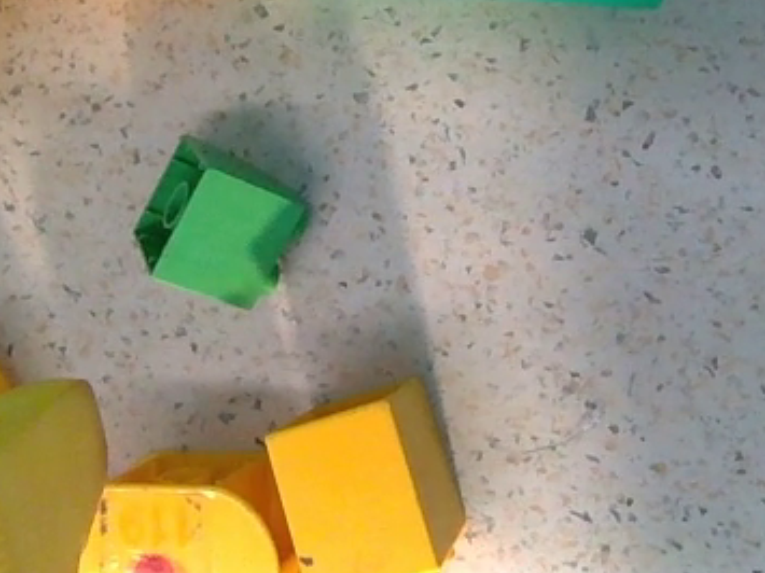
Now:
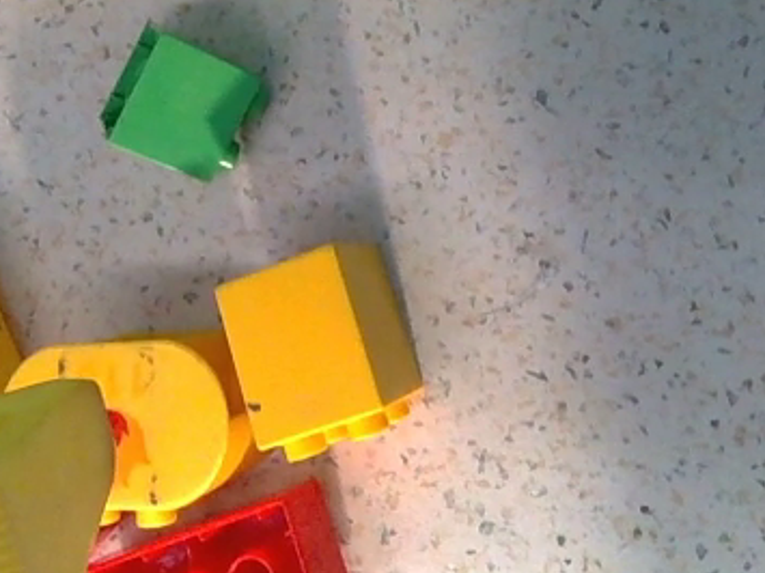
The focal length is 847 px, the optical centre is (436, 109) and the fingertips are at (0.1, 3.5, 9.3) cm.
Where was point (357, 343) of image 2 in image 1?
[413, 505]
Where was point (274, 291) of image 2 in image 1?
[327, 445]
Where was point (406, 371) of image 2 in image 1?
[452, 512]
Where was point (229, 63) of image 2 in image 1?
[272, 190]
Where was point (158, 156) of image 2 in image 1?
[201, 287]
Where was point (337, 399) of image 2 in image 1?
[391, 558]
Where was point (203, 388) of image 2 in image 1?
[253, 540]
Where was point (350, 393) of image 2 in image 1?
[405, 553]
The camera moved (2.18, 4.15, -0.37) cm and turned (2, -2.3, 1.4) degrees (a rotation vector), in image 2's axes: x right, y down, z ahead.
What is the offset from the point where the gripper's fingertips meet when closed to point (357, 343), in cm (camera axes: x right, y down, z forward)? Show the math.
Match in image 1: (413, 505)
Lens distortion: small
Corrected for the turn = (413, 505) rotated by (-2, 2.3, -1.4) degrees = (457, 542)
Parallax in y = 542 − 343 = 199 px
Pixels from centre = 542 − 109 = 433 px
Depth = (focal length × move down − pixels from centre × move ahead) / parallax = (847 × 4.15 − 433 × (-0.37)) / 199 = (3515.05 − (-160.21)) / 199 = 3675.26 / 199 = 18.5 cm
Right of the camera = (x − centre x) × depth / focal length = (357 − 436) × 18.5 / 847 = -1.7 cm
Down from the camera = (y − centre y) × depth / focal length = (343 − 109) × 18.5 / 847 = 5.1 cm
From the fingertips = (right, down, depth) − fingertips = (-1.7, 5.1, 18.5) − (0.1, 3.5, 9.3) = (-1.8, 1.6, 9.2) cm
Between the fingers? no
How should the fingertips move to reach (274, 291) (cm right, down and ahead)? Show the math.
Match in image 1: (327, 445)
Lens distortion: small
Corrected for the turn = (327, 445) rotated by (-2, 2.3, -1.4) degrees = (369, 480)
Parallax in y = 480 − 291 = 189 px
Pixels from centre = 480 − 109 = 371 px
Depth = (focal length × move down − pixels from centre × move ahead) / parallax = (847 × 4.15 − 371 × (-0.37)) / 189 = (3515.05 − (-137.27)) / 189 = 3652.32 / 189 = 19.3 cm
Right of the camera = (x − centre x) × depth / focal length = (274 − 436) × 19.3 / 847 = -3.7 cm
Down from the camera = (y − centre y) × depth / focal length = (291 − 109) × 19.3 / 847 = 4.1 cm
From the fingertips = (right, down, depth) − fingertips = (-3.7, 4.1, 19.3) − (0.1, 3.5, 9.3) = (-3.8, 0.6, 10.0) cm
Between the fingers? no
